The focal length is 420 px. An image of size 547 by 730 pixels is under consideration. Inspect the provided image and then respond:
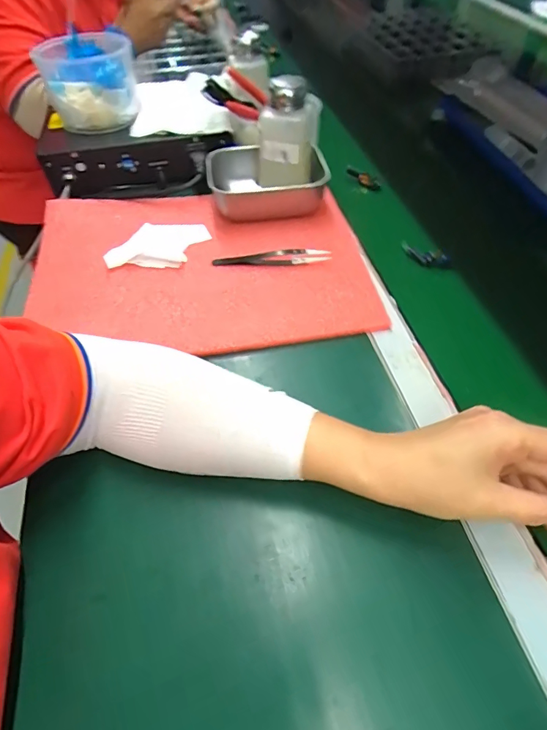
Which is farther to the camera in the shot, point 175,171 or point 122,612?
point 175,171

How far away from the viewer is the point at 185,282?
43.6 cm

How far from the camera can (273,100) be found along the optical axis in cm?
43.2

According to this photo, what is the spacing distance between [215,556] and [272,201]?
1.211 feet

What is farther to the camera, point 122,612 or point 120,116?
point 120,116

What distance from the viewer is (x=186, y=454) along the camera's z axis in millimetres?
290

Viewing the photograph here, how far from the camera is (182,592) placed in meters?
0.275

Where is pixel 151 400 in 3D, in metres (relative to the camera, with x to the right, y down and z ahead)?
(-0.083, 0.024, 0.285)

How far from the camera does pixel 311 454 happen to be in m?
0.266

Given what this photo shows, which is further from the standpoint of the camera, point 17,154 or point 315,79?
point 315,79

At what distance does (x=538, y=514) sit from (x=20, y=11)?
2.478 feet

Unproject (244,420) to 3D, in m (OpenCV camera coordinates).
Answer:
(-0.019, 0.037, 0.279)

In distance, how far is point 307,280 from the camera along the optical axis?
1.416ft

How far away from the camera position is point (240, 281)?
17.14 inches

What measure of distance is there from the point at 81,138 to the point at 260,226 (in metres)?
0.249

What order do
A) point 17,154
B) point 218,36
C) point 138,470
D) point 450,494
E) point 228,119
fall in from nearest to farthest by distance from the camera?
point 450,494
point 138,470
point 228,119
point 17,154
point 218,36

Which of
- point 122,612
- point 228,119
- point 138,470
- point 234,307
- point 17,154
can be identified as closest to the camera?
point 122,612

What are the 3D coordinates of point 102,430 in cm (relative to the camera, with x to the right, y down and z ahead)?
(-11.9, 4.5, 29.3)

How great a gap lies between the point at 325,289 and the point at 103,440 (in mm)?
246

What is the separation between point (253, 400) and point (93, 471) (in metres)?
0.127

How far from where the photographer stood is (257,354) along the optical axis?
0.388 m

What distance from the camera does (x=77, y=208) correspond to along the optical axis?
49.8 cm

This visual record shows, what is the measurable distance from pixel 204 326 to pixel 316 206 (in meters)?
0.211
